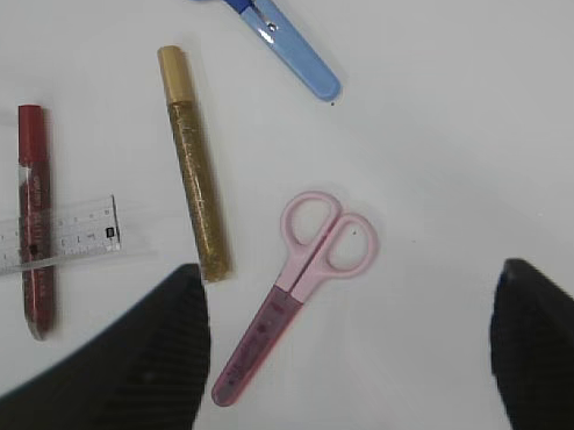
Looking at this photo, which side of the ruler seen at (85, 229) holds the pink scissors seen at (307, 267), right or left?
right
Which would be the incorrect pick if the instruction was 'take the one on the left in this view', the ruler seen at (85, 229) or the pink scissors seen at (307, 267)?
the pink scissors
